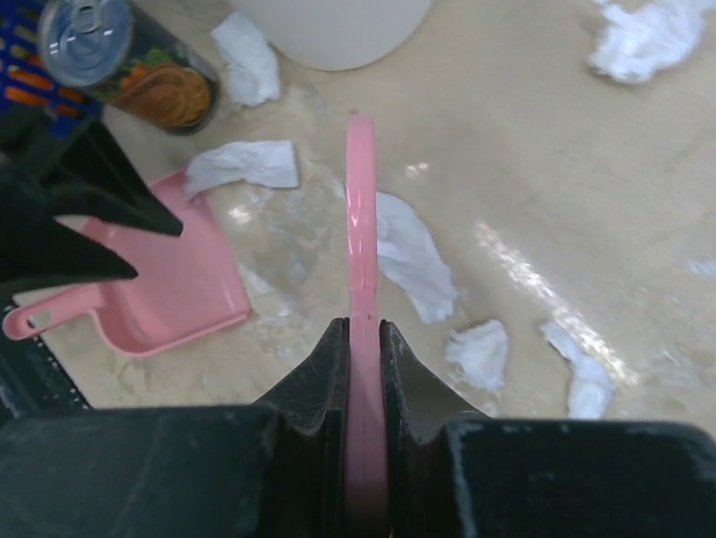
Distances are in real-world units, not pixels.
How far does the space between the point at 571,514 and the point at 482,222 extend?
12.83 inches

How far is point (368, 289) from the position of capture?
0.451ft

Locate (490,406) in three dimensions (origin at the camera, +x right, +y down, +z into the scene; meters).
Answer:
(0.099, 0.102, 0.335)

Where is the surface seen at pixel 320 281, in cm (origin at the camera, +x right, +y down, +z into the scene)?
(-3.0, 1.1, 37.4)

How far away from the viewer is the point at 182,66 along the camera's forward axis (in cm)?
35.2

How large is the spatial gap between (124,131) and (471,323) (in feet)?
1.18

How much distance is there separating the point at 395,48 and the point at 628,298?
25.6cm

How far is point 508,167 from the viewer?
33.7 centimetres

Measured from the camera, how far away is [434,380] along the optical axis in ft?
0.31

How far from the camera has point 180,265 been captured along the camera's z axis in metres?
0.41

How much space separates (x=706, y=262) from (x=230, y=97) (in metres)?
0.39

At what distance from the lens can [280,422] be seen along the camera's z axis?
0.04 meters

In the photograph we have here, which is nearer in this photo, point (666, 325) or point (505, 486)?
point (505, 486)

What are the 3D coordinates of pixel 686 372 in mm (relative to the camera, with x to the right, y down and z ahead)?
(224, 71, 301)

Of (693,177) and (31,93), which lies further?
(31,93)

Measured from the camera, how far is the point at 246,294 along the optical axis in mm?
392

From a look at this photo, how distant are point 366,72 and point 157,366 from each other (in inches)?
12.33

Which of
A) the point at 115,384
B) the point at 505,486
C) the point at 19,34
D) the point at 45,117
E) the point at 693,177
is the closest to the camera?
the point at 505,486

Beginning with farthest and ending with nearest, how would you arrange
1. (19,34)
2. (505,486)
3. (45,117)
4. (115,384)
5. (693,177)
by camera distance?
1. (115,384)
2. (19,34)
3. (693,177)
4. (45,117)
5. (505,486)

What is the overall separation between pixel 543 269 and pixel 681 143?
4.94 inches

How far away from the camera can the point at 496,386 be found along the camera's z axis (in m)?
0.32

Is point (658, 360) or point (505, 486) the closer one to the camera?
point (505, 486)

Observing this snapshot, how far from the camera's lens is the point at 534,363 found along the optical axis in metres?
0.33
